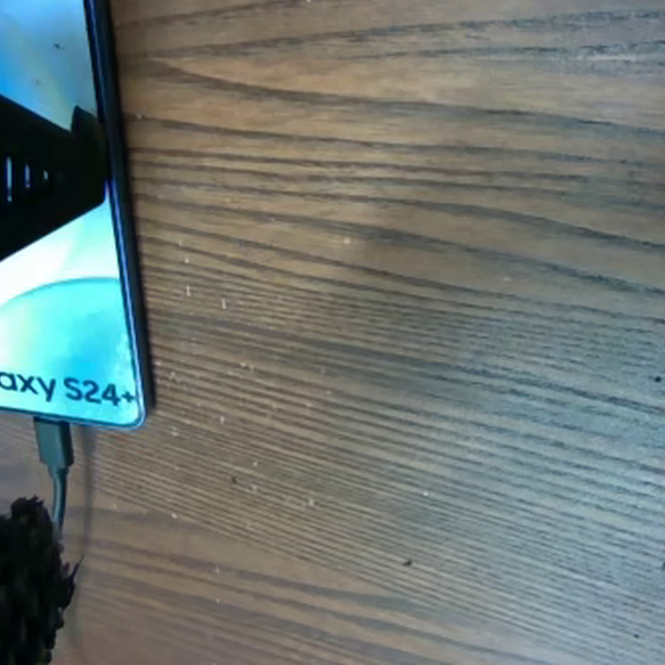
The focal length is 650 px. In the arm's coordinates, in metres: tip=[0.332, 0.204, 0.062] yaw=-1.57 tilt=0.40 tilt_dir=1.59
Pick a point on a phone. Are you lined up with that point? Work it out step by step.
Phone: pixel (36, 333)
Going straight down, the gripper lands at: (512, 335)
Gap right in the picture ≈ -0.153 m
Gap up in the picture ≈ -0.026 m
Picture right, in the arm's axes = (cos(yaw), sin(yaw)) = (cos(-1.57), sin(-1.57)) = (0.001, -1.000)
Picture up, in the arm's axes = (-sin(yaw), cos(yaw)) = (1.000, 0.001)
Move = gap right · picture right + gap up · picture up = -0.153 · (0.001, -1.000) + (-0.026) · (1.000, 0.001) = (-0.026, 0.153) m
Target = tip + move = (0.332, 0.204) + (-0.026, 0.153) = (0.306, 0.357) m
Length of the move = √((-0.026)² + 0.153²) = 0.155 m
Lined up (within 0.02 m)? 0.155 ≥ 0.02, so no
